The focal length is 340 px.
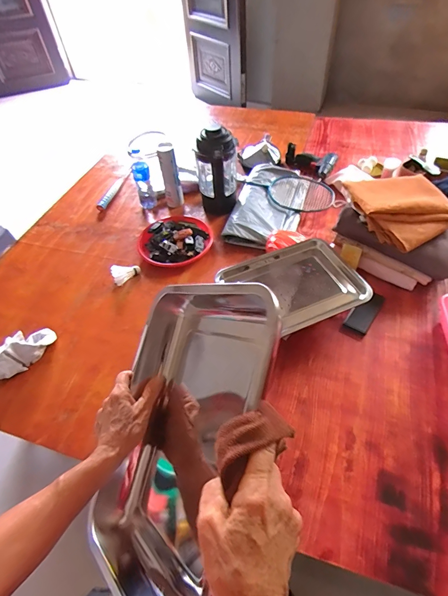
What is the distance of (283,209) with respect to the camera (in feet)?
4.08

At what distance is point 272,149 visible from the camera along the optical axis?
1476 mm

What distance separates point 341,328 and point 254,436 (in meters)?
0.70

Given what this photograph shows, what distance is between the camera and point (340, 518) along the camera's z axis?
2.143 ft

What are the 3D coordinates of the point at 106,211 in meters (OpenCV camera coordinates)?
(-0.457, -0.337, 1.321)

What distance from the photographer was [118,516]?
1.499 feet

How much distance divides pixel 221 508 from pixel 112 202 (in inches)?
51.47

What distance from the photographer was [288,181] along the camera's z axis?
4.323ft

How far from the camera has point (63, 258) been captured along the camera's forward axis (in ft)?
3.82

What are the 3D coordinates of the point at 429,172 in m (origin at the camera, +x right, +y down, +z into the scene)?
(0.743, -0.457, 1.227)

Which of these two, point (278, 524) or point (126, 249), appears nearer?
point (278, 524)

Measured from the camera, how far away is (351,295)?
0.85 metres

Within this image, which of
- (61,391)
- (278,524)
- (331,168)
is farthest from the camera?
(331,168)

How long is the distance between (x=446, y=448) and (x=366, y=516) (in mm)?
226

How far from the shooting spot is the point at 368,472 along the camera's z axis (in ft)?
2.31

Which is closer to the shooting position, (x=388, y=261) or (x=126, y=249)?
(x=388, y=261)

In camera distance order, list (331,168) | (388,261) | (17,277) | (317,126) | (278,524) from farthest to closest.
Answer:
(317,126)
(331,168)
(17,277)
(388,261)
(278,524)

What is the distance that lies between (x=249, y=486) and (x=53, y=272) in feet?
3.52

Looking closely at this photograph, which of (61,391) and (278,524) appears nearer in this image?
(278,524)

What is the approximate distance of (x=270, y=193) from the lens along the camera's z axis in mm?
1278

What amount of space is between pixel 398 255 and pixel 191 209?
74.5cm

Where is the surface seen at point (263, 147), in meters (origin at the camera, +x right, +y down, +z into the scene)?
(0.172, -0.652, 1.467)

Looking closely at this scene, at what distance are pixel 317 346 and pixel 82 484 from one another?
2.124 feet
